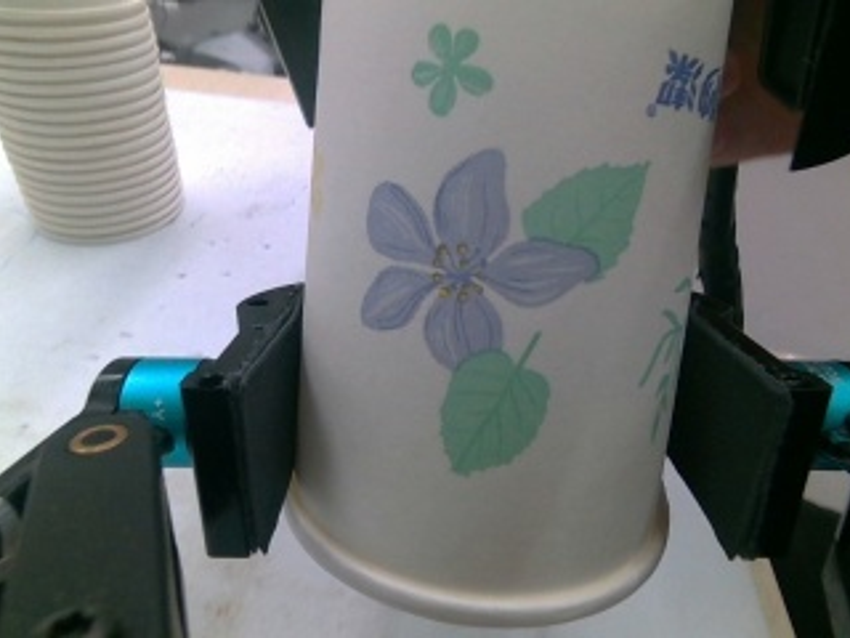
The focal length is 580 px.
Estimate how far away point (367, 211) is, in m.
0.072
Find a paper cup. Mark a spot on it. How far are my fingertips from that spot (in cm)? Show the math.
Where the fingertips would meet: pixel (474, 356), depth ≈ 11.4 cm
Paper cup: pixel (516, 112), depth ≈ 6.5 cm
Ahead = object depth - fingertip depth = 6.5 - 11.4 = -4.9 cm
Right of the fingertips ≈ 0.1 cm
Down from the fingertips ≈ -3.1 cm
Total distance = √(ahead² + right² + down²) = √((-4.9)² + 0.1² + (-3.1)²) = 5.8 cm
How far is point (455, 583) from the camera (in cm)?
7.6
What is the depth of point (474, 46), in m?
0.063
